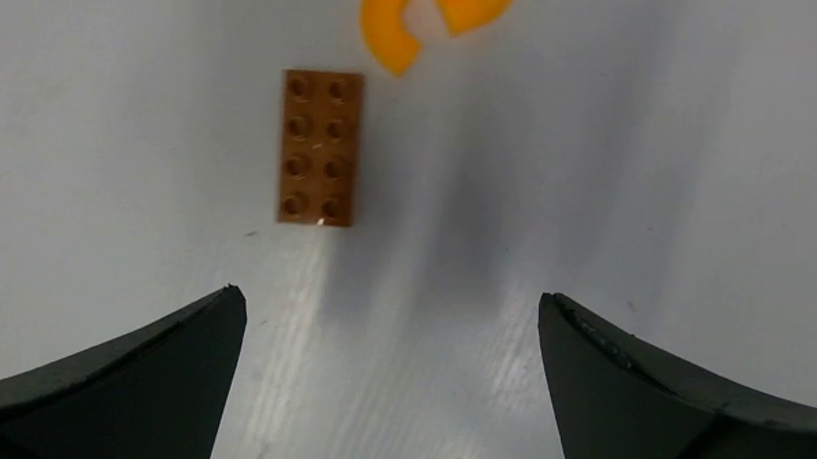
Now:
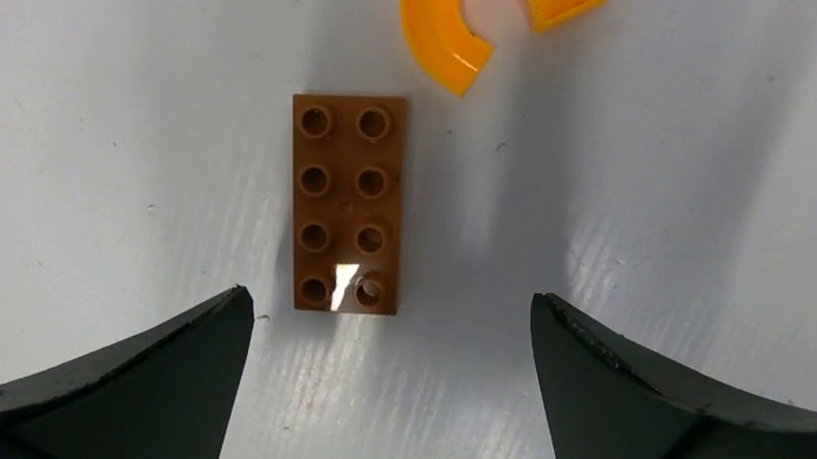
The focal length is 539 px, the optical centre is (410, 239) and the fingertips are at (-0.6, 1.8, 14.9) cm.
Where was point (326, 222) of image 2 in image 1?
[303, 157]
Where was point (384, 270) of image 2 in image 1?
[342, 192]
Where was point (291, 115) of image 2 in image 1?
[282, 83]
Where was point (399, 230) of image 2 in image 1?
[354, 163]
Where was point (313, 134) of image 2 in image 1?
[296, 96]
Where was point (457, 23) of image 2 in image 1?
[397, 28]
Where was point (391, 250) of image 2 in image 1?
[347, 177]
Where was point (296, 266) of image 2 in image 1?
[281, 187]
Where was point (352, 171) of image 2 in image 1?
[322, 122]
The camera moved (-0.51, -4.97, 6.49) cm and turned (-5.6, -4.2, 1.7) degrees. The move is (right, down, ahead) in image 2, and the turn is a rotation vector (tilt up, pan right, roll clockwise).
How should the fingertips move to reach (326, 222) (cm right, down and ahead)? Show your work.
In image 1: (303, 157)
Lens distortion: small
With the camera's turn undone = (303, 157) rotated by (5.6, 4.2, -1.7) degrees = (339, 106)
Disparity in y = 106 - 222 = -116 px
Pixels from centre = 106 - 239 = -133 px
Depth = (focal length * move down - pixels from centre * move ahead) / disparity = (539 * (-4.97) - (-133) * 6.49) / (-116) = (-2678.83 - (-863.17)) / (-116) = -1815.66 / (-116) = 15.7 cm
Right of the camera = (x - centre x) * depth / focal length = (326 - 410) * 15.7 / 539 = -2.4 cm
Down from the camera = (y - centre y) * depth / focal length = (222 - 239) * 15.7 / 539 = -0.5 cm
From the fingertips = (right, down, depth) - fingertips = (-2.4, -0.5, 15.7) - (-0.6, 1.8, 14.9) = (-1.8, -2.3, 0.8) cm
Between the fingers? no
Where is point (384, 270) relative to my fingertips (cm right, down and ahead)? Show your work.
In image 1: (342, 192)
Lens distortion: small
With the camera's turn undone = (342, 192) rotated by (5.6, 4.2, -1.7) degrees = (379, 140)
Disparity in y = 140 - 270 = -130 px
Pixels from centre = 140 - 239 = -99 px
Depth = (focal length * move down - pixels from centre * move ahead) / disparity = (539 * (-4.97) - (-99) * 6.49) / (-130) = (-2678.83 - (-642.51)) / (-130) = -2036.32 / (-130) = 15.7 cm
Right of the camera = (x - centre x) * depth / focal length = (384 - 410) * 15.7 / 539 = -0.8 cm
Down from the camera = (y - centre y) * depth / focal length = (270 - 239) * 15.7 / 539 = 0.9 cm
From the fingertips = (right, down, depth) - fingertips = (-0.8, 0.9, 15.7) - (-0.6, 1.8, 14.9) = (-0.2, -0.9, 0.8) cm
Between the fingers? maybe
